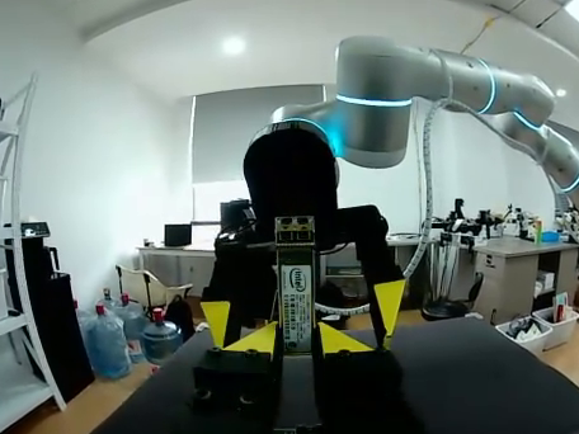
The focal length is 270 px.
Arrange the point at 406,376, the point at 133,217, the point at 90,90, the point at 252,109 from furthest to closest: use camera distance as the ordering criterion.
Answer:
the point at 252,109 → the point at 133,217 → the point at 90,90 → the point at 406,376

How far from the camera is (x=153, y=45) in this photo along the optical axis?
5.813 ft

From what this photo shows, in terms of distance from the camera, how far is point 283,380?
373 millimetres

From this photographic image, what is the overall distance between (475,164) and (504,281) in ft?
6.09

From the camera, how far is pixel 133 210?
2419 mm

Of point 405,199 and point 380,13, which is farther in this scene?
point 405,199

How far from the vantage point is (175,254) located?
7.688 feet

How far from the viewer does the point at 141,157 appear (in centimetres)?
253.2

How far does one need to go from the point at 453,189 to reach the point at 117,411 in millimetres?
3303

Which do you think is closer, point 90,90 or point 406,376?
point 406,376

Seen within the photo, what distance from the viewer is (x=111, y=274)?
200.3cm

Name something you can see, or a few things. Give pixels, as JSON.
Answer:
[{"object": "optical module", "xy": [295, 284]}]

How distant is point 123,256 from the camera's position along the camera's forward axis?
2.22 m

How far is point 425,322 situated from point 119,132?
2.76 metres

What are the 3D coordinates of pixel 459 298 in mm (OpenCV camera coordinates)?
(1454, 698, 1885)

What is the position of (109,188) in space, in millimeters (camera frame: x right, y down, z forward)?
(-1653, -272, 2049)

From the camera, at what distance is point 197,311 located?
2.71 m

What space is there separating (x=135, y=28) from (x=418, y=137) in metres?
3.11
